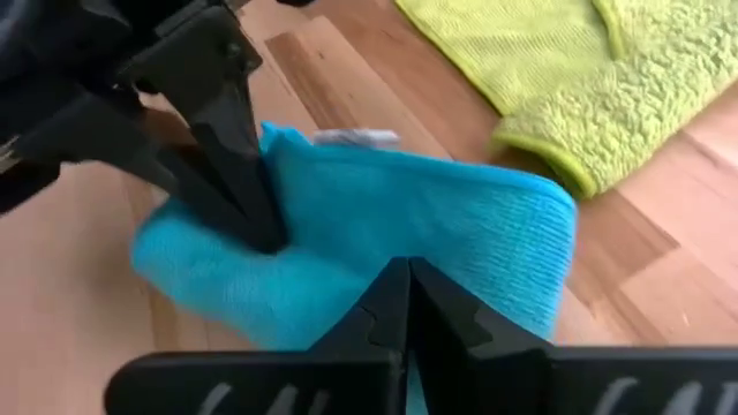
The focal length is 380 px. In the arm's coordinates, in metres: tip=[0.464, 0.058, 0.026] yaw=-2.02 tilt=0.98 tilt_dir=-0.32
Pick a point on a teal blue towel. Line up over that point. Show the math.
Teal blue towel: pixel (381, 205)
Where the gripper would land: (420, 312)
Gap right in the image: about -0.009 m
Gap up in the image: about 0.027 m
Image right, in the arm's axes = (cos(yaw), sin(yaw)) = (cos(-2.02), sin(-2.02)) = (-0.434, -0.901)
Image up, in the arm's axes = (-sin(yaw), cos(yaw)) = (0.901, -0.434)
Move = gap right * image right + gap up * image up = -0.009 * (-0.434, -0.901) + 0.027 * (0.901, -0.434) = (0.028, -0.004) m
Target = tip + move = (0.464, 0.058) + (0.028, -0.004) = (0.492, 0.054) m
Length of the move = sqrt(0.028^2 + (-0.004)^2) = 0.028 m
Lined up to begin with (within 0.02 m)? 0.028 >= 0.02, so no
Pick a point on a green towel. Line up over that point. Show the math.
Green towel: pixel (528, 47)
Where the gripper would land: (420, 312)
Gap right in the image: about 0.069 m
Gap up in the image: about 0.142 m
Image right, in the arm's axes = (cos(yaw), sin(yaw)) = (cos(-2.02), sin(-2.02)) = (-0.434, -0.901)
Image up, in the arm's axes = (-sin(yaw), cos(yaw)) = (0.901, -0.434)
Move = gap right * image right + gap up * image up = 0.069 * (-0.434, -0.901) + 0.142 * (0.901, -0.434) = (0.098, -0.124) m
Target = tip + move = (0.464, 0.058) + (0.098, -0.124) = (0.562, -0.066) m
Length of the move = sqrt(0.098^2 + (-0.124)^2) = 0.158 m
Lined up to begin with (within 0.02 m)? 0.158 >= 0.02, so no
